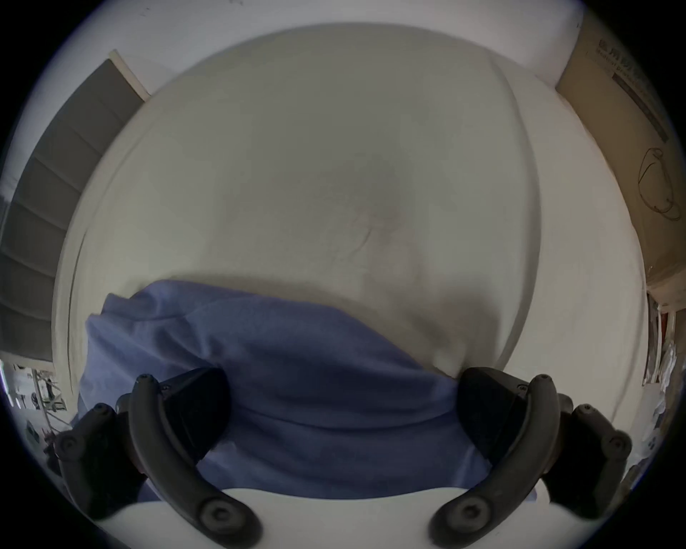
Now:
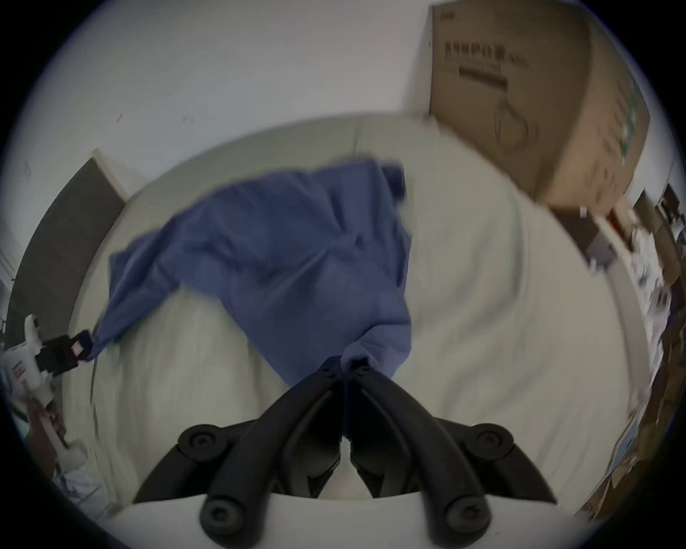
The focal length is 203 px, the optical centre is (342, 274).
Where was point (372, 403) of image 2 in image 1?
on the gripper
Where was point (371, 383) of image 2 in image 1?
on the gripper
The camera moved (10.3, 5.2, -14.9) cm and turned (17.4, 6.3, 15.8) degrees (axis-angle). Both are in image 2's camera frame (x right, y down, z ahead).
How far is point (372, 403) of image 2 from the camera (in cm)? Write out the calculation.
In image 1: it moves with the camera, so can't triangulate
Depth ~ 6.7 cm
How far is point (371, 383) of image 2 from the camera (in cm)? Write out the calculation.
In image 1: it moves with the camera, so can't triangulate
Depth ~ 7.5 cm
